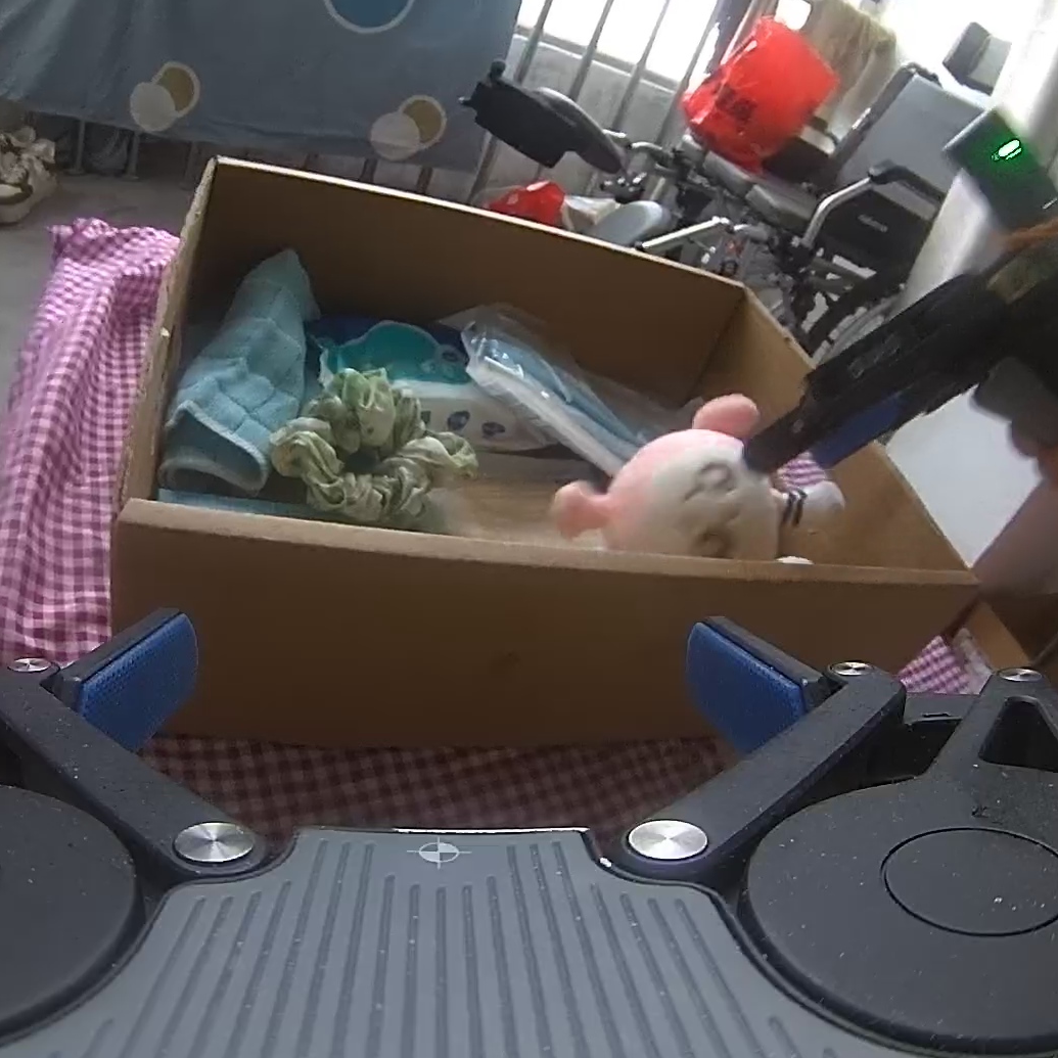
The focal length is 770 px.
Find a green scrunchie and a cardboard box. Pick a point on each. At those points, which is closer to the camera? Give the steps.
Green scrunchie: at (368, 419), depth ≈ 32.6 cm
Cardboard box: at (334, 632), depth ≈ 21.5 cm
Depths: 21.5 < 32.6
Closer: cardboard box
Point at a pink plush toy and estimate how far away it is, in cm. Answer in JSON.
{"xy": [686, 498], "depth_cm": 32.9}
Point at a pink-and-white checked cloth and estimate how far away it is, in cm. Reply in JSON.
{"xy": [33, 571], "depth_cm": 26.2}
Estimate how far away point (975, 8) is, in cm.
128.6
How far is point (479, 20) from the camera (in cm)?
151.8
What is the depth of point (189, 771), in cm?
23.4
